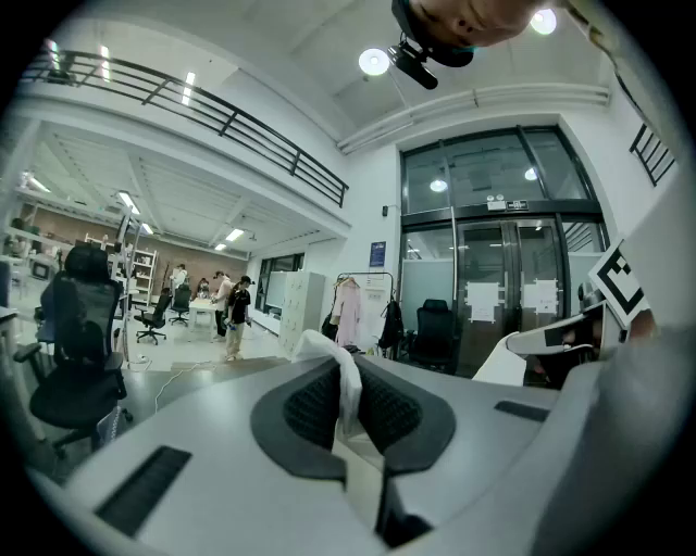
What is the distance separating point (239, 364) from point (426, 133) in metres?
5.92

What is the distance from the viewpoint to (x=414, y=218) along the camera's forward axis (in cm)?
289.0

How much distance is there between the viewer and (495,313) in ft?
6.18

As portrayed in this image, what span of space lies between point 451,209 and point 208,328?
641.5 centimetres

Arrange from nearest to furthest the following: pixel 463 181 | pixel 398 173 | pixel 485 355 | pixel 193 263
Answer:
1. pixel 485 355
2. pixel 463 181
3. pixel 398 173
4. pixel 193 263

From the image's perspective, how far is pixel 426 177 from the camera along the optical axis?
10.107ft

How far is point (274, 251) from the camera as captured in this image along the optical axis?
5.34m

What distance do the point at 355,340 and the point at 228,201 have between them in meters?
3.59

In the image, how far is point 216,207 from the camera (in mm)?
2825

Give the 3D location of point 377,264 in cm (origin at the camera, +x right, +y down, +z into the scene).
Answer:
(58.1, -17.4, 290.8)

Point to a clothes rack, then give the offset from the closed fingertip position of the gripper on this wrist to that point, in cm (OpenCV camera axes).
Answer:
(364, 305), offset (34.7, 52.6, 285.1)

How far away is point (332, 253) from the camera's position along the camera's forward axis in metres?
3.73

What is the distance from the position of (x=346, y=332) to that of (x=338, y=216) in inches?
86.31

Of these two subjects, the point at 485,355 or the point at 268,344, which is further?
the point at 268,344

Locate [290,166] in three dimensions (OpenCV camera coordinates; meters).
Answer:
(-0.994, -1.969, 2.623)

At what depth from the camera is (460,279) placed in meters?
2.31

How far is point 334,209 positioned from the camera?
3.06 metres

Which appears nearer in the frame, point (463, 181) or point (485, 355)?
point (485, 355)
